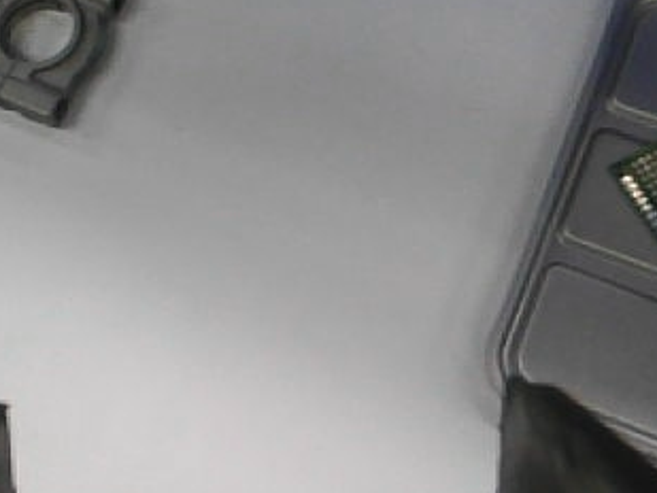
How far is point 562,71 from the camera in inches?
12.94

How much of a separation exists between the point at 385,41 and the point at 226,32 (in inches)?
2.03

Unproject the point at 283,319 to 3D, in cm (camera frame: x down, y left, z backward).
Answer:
(2.2, 1.3, -31.2)

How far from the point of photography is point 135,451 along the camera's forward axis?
30.4 centimetres

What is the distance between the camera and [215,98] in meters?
0.330

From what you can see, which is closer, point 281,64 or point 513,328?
point 513,328

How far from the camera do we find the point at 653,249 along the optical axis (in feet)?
1.024

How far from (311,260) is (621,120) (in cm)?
10.2

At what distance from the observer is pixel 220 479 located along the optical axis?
30.2 centimetres

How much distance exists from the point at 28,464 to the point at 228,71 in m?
0.135

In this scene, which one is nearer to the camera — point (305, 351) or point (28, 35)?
point (305, 351)

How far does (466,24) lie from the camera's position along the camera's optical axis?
33.3cm

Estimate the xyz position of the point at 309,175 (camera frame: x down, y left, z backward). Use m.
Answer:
(-0.022, 0.006, -0.323)

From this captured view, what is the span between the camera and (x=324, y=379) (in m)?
0.308

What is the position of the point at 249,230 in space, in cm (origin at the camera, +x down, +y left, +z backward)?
(-0.5, 2.4, -31.9)

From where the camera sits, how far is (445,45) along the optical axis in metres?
0.332

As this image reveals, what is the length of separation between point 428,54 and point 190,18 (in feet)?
0.256

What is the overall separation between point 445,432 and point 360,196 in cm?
7.3

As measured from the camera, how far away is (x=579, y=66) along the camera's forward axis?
0.329 metres

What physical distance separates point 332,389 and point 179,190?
0.077m
